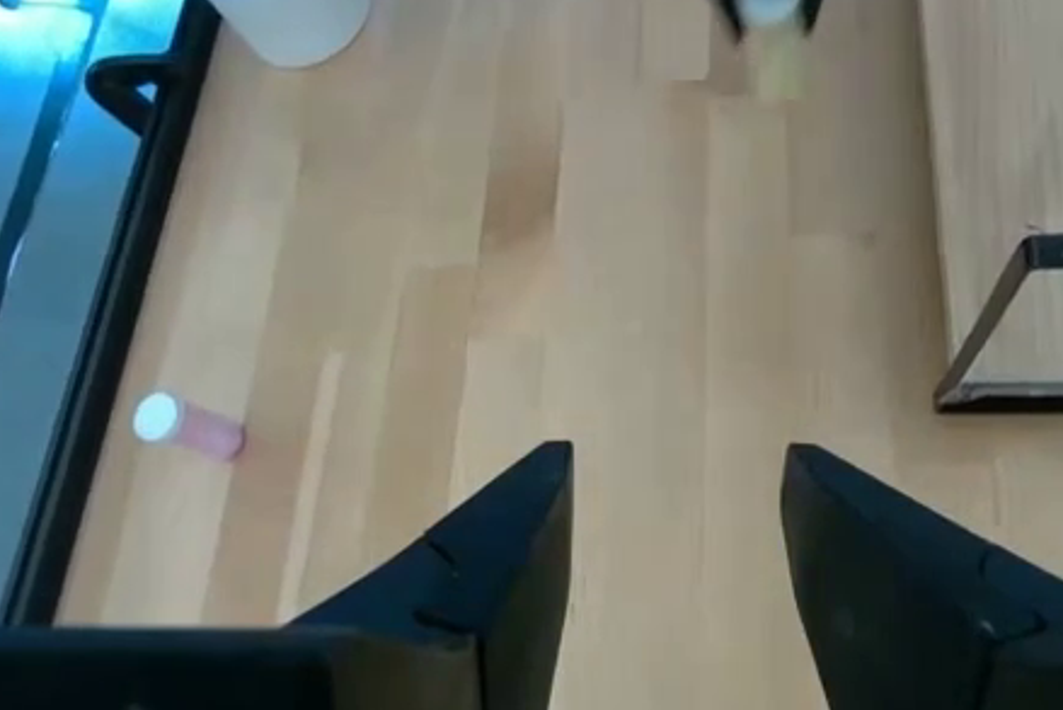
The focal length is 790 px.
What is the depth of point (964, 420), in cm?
39.0
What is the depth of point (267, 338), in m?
0.50
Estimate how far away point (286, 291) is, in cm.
50.8
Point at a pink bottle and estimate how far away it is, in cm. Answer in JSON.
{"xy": [192, 425], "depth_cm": 43.3}
